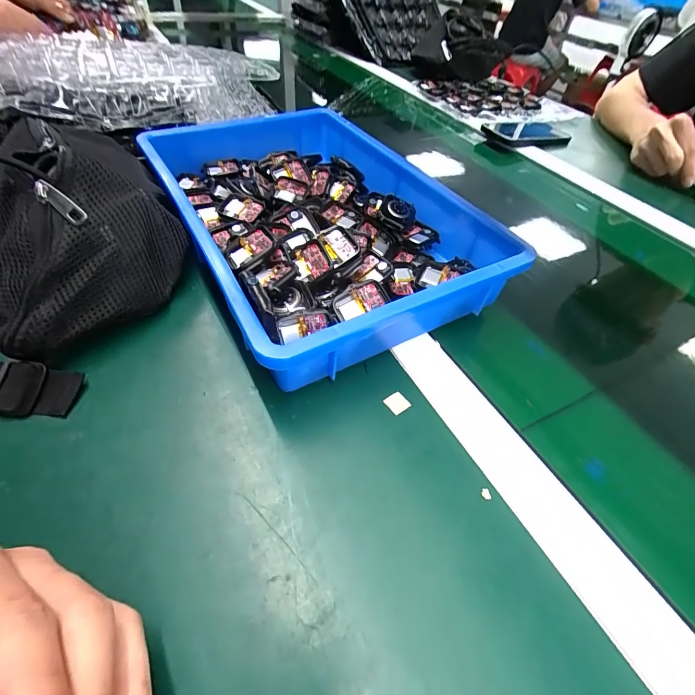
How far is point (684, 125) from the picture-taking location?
0.552 meters

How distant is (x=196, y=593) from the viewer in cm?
19.4

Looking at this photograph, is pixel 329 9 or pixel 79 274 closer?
pixel 79 274

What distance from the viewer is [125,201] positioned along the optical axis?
0.964 feet

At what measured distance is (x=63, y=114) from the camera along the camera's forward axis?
1.300 ft

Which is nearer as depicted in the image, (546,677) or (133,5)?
(546,677)

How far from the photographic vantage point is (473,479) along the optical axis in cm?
24.5

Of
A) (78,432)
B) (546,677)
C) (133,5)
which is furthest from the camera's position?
(133,5)

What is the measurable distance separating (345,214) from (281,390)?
0.708 feet

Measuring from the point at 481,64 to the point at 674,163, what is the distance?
58.8 centimetres

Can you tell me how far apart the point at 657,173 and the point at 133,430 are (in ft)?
2.635

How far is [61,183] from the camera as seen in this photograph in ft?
0.863

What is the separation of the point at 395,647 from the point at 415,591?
0.088 ft

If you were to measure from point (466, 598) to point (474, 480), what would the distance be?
69 mm

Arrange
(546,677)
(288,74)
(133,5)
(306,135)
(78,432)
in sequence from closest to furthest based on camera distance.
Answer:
1. (546,677)
2. (78,432)
3. (306,135)
4. (133,5)
5. (288,74)

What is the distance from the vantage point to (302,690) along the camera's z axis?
0.175m

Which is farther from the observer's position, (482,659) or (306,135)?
(306,135)

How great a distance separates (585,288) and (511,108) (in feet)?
1.364

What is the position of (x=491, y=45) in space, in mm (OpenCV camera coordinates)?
(350, -735, 898)

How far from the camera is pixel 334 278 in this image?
30.3 centimetres

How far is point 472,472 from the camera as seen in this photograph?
0.249 metres

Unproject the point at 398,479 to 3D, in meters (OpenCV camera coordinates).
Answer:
(0.033, 0.087, 0.243)

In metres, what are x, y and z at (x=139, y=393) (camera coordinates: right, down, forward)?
(-0.155, 0.034, 0.277)
